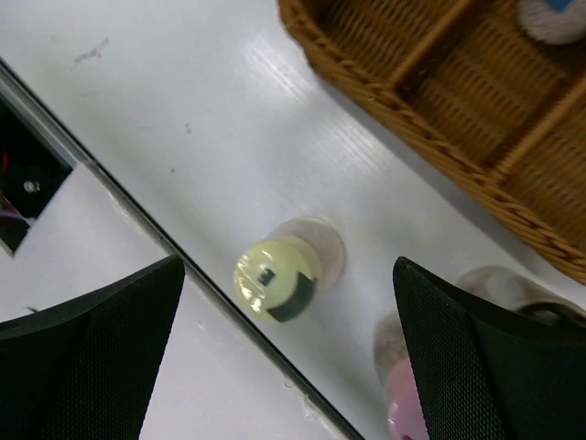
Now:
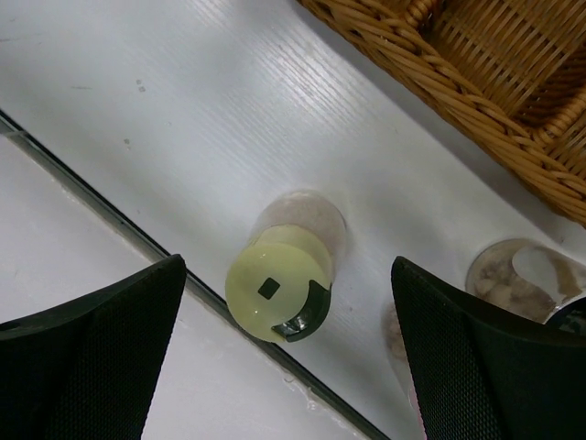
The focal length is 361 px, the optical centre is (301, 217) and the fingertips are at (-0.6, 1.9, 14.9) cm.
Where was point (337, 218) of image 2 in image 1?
[336, 239]
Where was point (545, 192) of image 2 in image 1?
[502, 221]
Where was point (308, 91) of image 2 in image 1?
[321, 140]
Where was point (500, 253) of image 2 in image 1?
[479, 278]
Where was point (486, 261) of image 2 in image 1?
[468, 283]
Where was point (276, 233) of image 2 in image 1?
[278, 238]
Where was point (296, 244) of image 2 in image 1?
[291, 245]
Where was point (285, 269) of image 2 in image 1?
[279, 261]
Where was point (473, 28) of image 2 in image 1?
[450, 91]
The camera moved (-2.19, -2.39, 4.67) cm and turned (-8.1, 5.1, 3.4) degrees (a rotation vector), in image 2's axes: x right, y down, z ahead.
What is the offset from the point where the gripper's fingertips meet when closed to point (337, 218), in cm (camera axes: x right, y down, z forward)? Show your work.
Match in image 1: (336, 239)
Lens distortion: small
With the camera's turn undone = (336, 239) rotated by (8.1, -5.1, -3.4) degrees = (303, 187)
Parallax in x = 303 - 337 = -34 px
Pixels from centre = 303 - 301 = 2 px
Depth = (focal length * move right - pixels from centre * move ahead) / parallax = (361 * (-2.19) - 2 * 4.67) / (-34) = (-790.59 - 9.34) / (-34) = -799.93 / (-34) = 23.5 cm
Right of the camera = (x - centre x) * depth / focal length = (337 - 301) * 23.5 / 361 = 2.3 cm
Down from the camera = (y - centre y) * depth / focal length = (218 - 217) * 23.5 / 361 = 0.1 cm
Offset = (right, down, depth) - fingertips = (2.3, 0.1, 23.5) - (-0.6, 1.9, 14.9) = (2.9, -1.8, 8.6) cm
Between the fingers? no
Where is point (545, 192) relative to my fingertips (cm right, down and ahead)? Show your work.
Match in image 1: (502, 221)
Lens distortion: small
With the camera's turn undone = (502, 221) rotated by (8.1, -5.1, -3.4) degrees = (462, 160)
Parallax in x = 462 - 545 = -83 px
Pixels from centre = 462 - 301 = 161 px
Depth = (focal length * move right - pixels from centre * move ahead) / parallax = (361 * (-2.19) - 161 * 4.67) / (-83) = (-790.59 - 751.87) / (-83) = -1542.46 / (-83) = 18.6 cm
Right of the camera ~ 12.8 cm
Down from the camera ~ -1.3 cm
Offset = (right, down, depth) - fingertips = (12.8, -1.3, 18.6) - (-0.6, 1.9, 14.9) = (13.4, -3.2, 3.7) cm
Between the fingers? no
